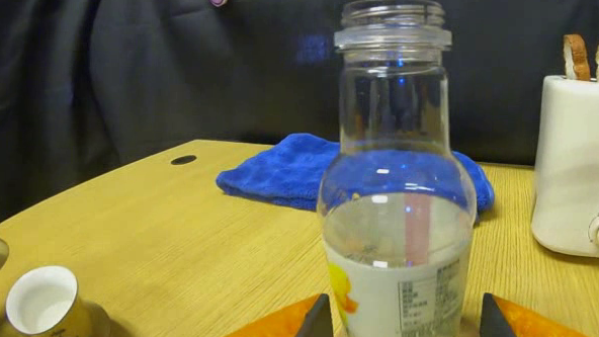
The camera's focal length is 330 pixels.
the point at (x=404, y=123) camera distance:
9.2cm
viewer distance to the point at (x=427, y=106):
9.0cm
camera proximity the point at (x=253, y=215) vs the point at (x=439, y=325):
The point at (x=439, y=325)
